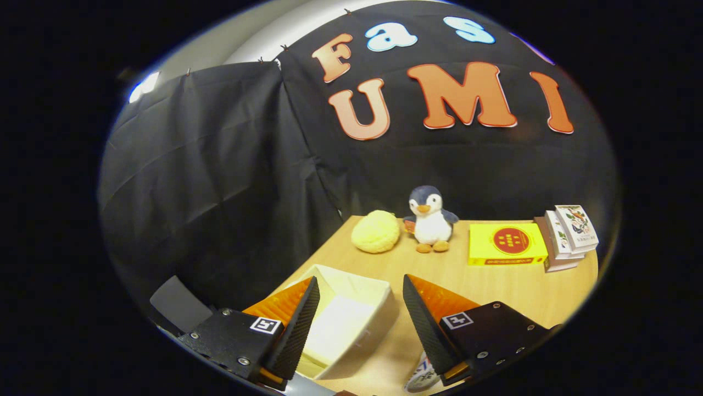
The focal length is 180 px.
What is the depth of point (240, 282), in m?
0.782
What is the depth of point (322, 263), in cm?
62.3
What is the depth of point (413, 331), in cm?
28.8
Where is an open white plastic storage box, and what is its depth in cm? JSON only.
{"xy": [351, 319], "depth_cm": 35.8}
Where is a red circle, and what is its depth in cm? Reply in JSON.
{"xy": [507, 244], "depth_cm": 37.6}
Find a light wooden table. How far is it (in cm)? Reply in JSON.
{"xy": [494, 291], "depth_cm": 29.6}
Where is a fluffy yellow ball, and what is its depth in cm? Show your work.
Pixel: (375, 231)
Edge pixels: (355, 225), (399, 238)
Size in the image = √((399 − 355)² + (238 − 225)²) = 46 px
Physical size ≈ 15.0 cm
Depth = focal length × physical size ÷ size in the image = 180 × 15.0 ÷ 46 = 58.7 cm
